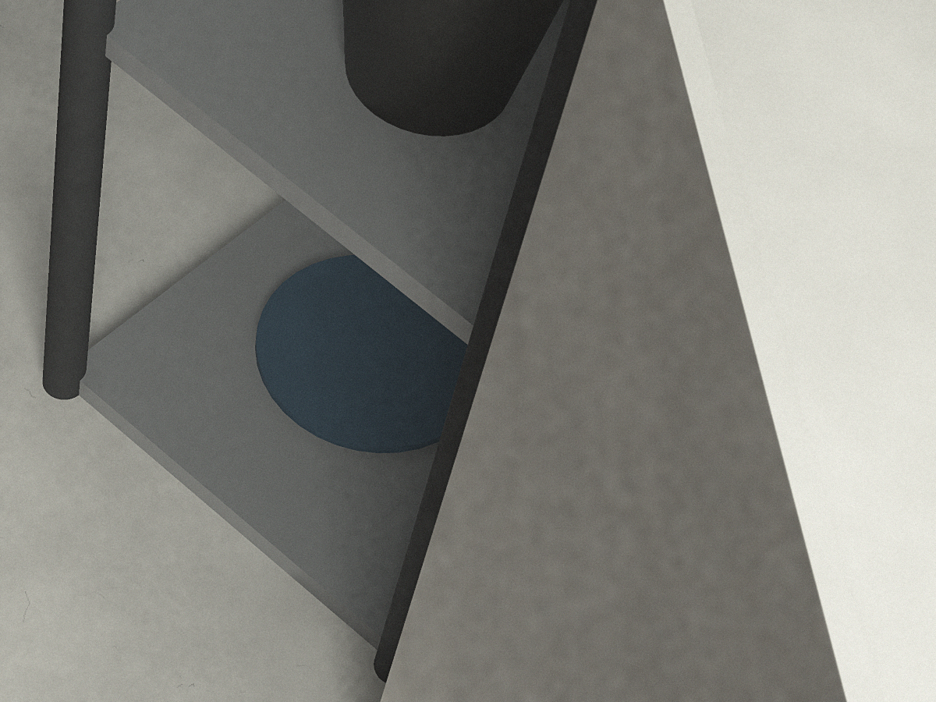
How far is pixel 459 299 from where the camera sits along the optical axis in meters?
0.79

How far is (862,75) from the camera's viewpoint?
0.51 m

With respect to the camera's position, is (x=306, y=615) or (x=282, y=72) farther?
(x=306, y=615)

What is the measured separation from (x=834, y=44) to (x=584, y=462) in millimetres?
123

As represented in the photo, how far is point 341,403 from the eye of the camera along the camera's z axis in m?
1.01

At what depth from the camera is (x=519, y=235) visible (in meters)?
0.72

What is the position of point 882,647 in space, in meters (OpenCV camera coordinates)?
(0.073, 0.052, 0.425)

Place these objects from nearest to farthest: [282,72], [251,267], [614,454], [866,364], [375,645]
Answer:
[866,364] → [614,454] → [282,72] → [375,645] → [251,267]

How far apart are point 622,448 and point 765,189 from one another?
86mm

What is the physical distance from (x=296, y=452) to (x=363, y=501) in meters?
0.04

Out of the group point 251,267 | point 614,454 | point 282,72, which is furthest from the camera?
point 251,267

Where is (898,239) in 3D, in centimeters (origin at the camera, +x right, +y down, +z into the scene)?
(8.7, -2.3, 48.2)

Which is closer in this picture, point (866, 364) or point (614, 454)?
point (866, 364)

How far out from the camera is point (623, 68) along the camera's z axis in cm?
53.9

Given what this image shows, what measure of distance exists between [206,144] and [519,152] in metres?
0.30

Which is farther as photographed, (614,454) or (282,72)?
(282,72)

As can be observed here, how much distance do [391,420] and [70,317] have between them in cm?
14.3

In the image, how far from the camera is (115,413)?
993 millimetres

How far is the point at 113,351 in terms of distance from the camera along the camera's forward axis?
1009 mm

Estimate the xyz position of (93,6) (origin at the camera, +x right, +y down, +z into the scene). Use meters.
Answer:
(-0.127, -0.117, 0.816)

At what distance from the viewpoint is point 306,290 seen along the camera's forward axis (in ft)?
3.41

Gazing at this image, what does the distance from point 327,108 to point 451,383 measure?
0.22m

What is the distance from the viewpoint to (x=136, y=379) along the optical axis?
1.00 metres
